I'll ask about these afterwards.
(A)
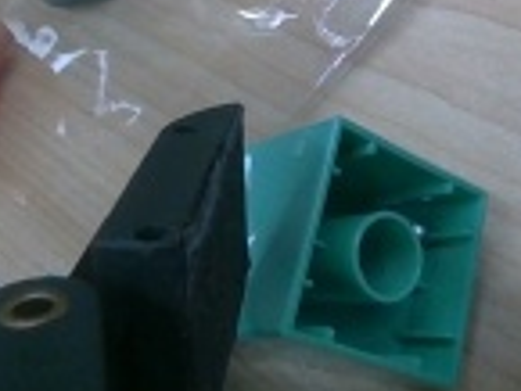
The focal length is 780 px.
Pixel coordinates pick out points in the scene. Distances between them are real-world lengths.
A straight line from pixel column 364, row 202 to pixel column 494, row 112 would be 32 mm long.
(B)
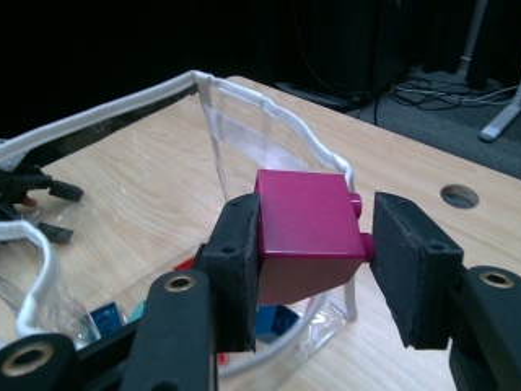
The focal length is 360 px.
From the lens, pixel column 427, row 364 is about 312 mm away.
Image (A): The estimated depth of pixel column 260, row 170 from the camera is 103 mm.
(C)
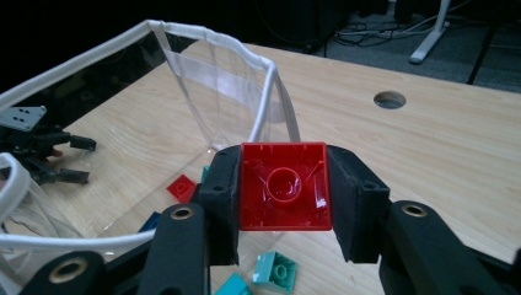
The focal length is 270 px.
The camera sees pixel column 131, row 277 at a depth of 64 mm.
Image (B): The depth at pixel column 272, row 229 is 94 mm.
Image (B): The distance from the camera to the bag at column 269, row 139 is 320 mm.
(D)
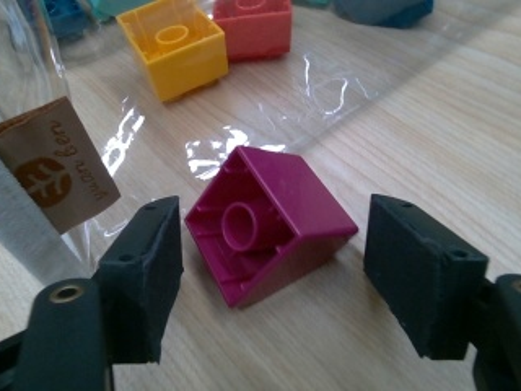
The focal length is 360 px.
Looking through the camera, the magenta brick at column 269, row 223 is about 94 mm away.
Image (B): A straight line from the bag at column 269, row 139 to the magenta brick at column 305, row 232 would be 233 mm long.
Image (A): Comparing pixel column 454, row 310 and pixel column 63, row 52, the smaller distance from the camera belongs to pixel column 454, row 310.
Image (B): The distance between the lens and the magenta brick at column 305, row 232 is 95 mm.
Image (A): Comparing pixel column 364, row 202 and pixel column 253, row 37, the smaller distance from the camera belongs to pixel column 364, row 202.
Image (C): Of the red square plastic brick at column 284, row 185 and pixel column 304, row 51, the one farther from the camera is pixel column 304, row 51.
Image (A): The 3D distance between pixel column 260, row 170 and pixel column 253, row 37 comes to 59 mm.
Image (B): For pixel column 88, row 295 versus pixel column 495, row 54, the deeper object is pixel column 495, row 54.
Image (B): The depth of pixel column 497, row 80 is 1922 mm.
